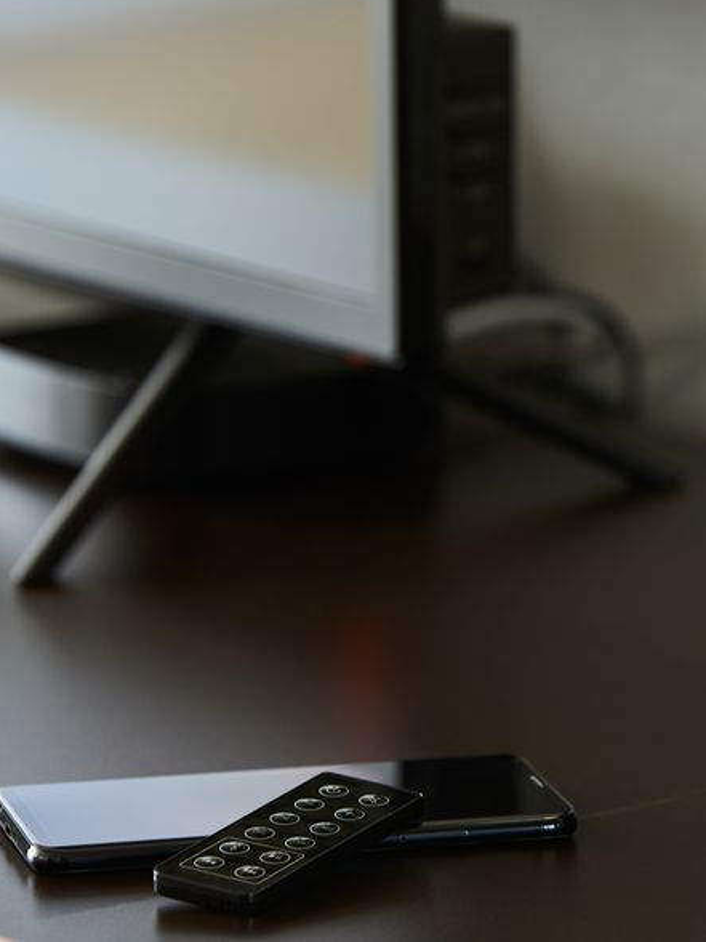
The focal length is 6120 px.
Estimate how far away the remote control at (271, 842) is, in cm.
156.7
